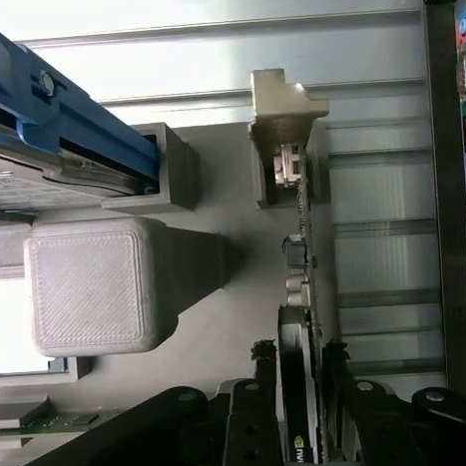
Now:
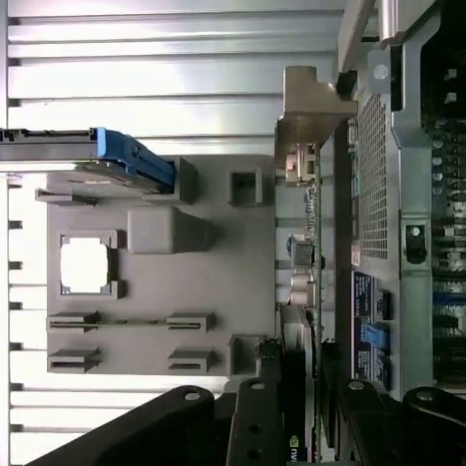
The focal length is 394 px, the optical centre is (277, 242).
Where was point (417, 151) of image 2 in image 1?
out of view
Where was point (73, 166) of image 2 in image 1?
out of view
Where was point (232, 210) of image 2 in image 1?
[261, 214]
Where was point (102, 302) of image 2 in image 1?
[53, 386]
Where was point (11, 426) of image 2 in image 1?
out of view
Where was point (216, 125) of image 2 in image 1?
[223, 77]
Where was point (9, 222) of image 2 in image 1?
out of view
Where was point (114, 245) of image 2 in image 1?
hidden
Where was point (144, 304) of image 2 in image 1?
[123, 383]
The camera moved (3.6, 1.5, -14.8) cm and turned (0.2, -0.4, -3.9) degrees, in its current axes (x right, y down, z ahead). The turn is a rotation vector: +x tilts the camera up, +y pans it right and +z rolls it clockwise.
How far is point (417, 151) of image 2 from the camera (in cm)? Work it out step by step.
Same point in image 1: out of view, so can't triangulate
Depth by eye ≈ 20.2 cm
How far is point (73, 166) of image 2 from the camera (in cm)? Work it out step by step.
Same point in image 1: out of view, so can't triangulate
Depth by eye ≈ 22.5 cm
